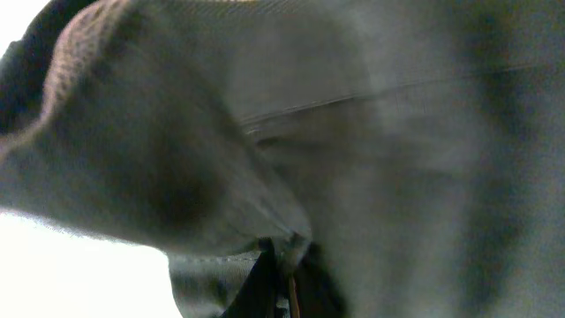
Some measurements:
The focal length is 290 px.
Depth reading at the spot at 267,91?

11.9 cm

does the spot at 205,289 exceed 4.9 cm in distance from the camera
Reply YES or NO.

YES

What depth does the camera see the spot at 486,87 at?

12.6 cm

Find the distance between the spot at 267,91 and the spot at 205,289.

8.5 cm

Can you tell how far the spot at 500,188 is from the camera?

13.5 cm

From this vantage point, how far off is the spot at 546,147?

12.8 cm

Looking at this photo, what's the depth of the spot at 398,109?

12.4 cm

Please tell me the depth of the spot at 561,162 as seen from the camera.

12.8 cm

